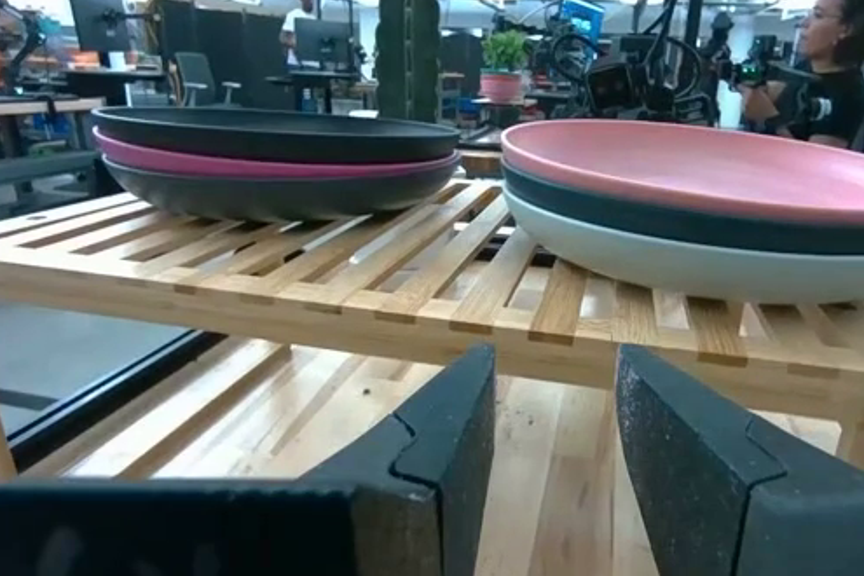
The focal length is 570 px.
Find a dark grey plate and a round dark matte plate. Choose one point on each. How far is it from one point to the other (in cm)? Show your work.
Dark grey plate: pixel (215, 198), depth: about 22.6 cm
Round dark matte plate: pixel (246, 135), depth: about 22.0 cm
Difference across the image: about 2.8 cm
Depth difference = 22.6 - 22.0 = 0.6 cm
Distance = sqrt(difference across the image^2 + depth difference^2) = sqrt(2.8^2 + 0.6^2) = 2.9 cm
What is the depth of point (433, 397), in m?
0.079
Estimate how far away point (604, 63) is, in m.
0.591
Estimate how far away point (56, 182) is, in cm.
354.8
